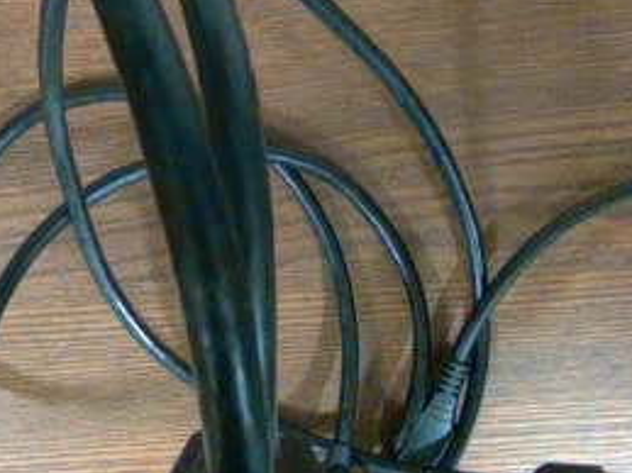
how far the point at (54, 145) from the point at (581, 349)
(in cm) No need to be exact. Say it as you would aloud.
Eighteen centimetres
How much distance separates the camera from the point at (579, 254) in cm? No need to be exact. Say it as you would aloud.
Twenty-seven centimetres
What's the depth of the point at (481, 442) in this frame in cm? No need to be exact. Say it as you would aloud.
Twenty-seven centimetres
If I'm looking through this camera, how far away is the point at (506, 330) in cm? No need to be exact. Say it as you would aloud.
Twenty-seven centimetres
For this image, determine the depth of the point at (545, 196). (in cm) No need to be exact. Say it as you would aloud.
Twenty-six centimetres
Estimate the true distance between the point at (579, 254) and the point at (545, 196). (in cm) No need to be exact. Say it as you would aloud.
Two centimetres
